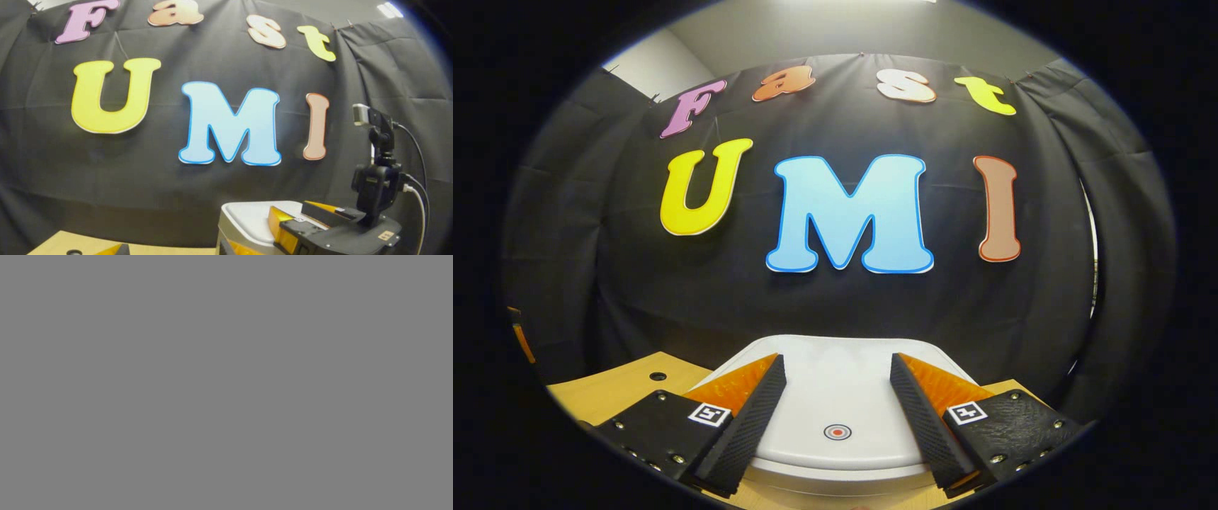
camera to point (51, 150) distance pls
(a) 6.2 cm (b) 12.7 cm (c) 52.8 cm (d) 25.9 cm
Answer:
c
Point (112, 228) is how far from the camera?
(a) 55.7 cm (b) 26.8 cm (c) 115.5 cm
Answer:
a
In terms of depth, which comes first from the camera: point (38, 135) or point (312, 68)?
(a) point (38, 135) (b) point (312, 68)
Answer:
a
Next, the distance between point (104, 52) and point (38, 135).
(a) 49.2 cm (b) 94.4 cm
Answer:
a
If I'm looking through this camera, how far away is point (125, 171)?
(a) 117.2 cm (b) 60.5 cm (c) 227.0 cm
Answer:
b
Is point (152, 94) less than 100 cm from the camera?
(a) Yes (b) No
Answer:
a
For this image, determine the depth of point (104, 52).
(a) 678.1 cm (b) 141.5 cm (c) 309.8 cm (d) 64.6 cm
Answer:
d
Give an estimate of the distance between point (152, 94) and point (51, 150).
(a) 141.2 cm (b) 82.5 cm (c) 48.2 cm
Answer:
c
